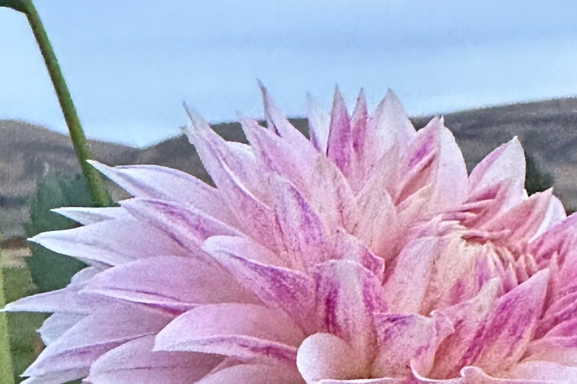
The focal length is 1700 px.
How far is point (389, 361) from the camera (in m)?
0.488
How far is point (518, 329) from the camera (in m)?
0.489
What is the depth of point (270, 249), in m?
0.501
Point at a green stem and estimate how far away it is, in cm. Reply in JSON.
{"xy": [66, 103], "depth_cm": 57.9}
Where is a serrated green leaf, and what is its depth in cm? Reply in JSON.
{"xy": [51, 221], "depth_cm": 68.1}
